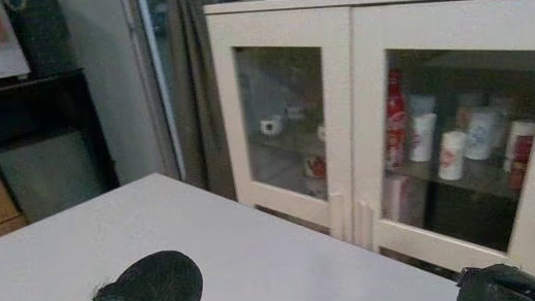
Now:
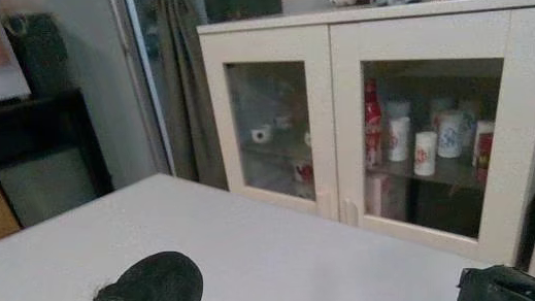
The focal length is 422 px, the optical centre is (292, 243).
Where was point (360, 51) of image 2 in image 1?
[384, 37]
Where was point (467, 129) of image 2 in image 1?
[499, 128]
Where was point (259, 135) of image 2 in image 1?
[268, 126]
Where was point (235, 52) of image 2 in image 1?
[245, 34]
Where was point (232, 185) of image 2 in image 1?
[238, 179]
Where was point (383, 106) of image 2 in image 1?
[407, 101]
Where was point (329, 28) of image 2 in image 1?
[350, 11]
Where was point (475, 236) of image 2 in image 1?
[504, 249]
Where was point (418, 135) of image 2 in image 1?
[445, 135]
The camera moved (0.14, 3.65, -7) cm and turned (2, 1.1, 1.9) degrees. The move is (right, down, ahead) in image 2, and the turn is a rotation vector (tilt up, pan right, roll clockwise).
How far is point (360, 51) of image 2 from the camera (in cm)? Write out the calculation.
Same point in image 1: (384, 37)
Lens distortion: small
Corrected for the turn = (384, 37) rotated by (-2, -1.1, -1.9) degrees = (368, 53)
Parallax in x = 368 - 360 = 8 px, too small to triangulate
Depth ≈ 75.0 cm
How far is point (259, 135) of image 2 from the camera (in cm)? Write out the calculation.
Same point in image 1: (268, 126)
Lens distortion: small
Corrected for the turn = (268, 126) rotated by (-2, -1.1, -1.9) degrees = (257, 143)
Parallax in y = 143 - 135 = 8 px, too small to triangulate
Depth ≈ 100.7 cm
